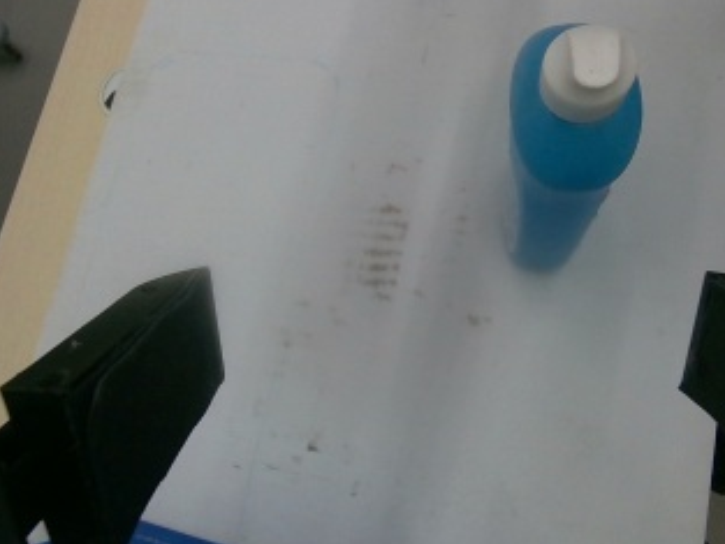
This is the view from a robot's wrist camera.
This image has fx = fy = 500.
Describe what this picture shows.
A blue bottle with a white cap stands on a scuffed white surface, with dark gripper fingers at the left and right edges.
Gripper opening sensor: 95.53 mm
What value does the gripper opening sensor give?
95.53 mm
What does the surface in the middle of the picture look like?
It is a white, flat surface with brownish scuff marks on it.
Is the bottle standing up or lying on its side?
The bottle is standing upright.
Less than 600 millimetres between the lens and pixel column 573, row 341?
Yep.
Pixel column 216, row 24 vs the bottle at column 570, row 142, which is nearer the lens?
bottle at column 570, row 142
